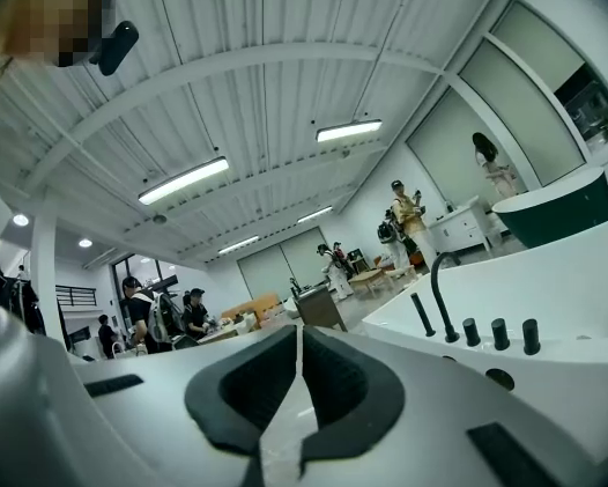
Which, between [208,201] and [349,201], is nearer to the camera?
[208,201]

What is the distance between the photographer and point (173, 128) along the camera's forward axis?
1.38 m

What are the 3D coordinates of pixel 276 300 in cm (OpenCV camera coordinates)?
(-87.6, 185.1, 550.5)

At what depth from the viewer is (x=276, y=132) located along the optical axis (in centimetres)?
217.3

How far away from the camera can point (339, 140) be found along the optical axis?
2.94 meters

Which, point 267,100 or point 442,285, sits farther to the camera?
point 267,100

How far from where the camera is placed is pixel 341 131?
221.0 centimetres

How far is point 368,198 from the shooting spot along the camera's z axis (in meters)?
5.21

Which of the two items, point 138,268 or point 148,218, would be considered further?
point 138,268

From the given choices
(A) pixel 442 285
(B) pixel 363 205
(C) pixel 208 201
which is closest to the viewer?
(A) pixel 442 285

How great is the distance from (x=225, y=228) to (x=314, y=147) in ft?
9.63

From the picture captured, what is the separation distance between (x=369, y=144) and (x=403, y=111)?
3.258 ft

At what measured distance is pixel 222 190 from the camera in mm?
2689

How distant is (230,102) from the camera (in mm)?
1453

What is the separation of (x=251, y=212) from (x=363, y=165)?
10.714ft

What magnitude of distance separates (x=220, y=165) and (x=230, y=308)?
4.77m

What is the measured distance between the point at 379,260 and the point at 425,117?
3.77 metres

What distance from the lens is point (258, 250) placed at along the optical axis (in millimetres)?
5427

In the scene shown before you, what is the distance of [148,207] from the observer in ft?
7.11

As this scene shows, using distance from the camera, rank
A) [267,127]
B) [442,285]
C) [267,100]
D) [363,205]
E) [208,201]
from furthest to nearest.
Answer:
1. [363,205]
2. [208,201]
3. [267,127]
4. [267,100]
5. [442,285]

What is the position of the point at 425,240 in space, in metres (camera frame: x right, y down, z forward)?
(1.988, -0.044, 2.529)

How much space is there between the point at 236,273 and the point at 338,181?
424.8 cm

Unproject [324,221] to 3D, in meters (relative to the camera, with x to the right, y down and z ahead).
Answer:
(0.666, -0.718, 5.659)
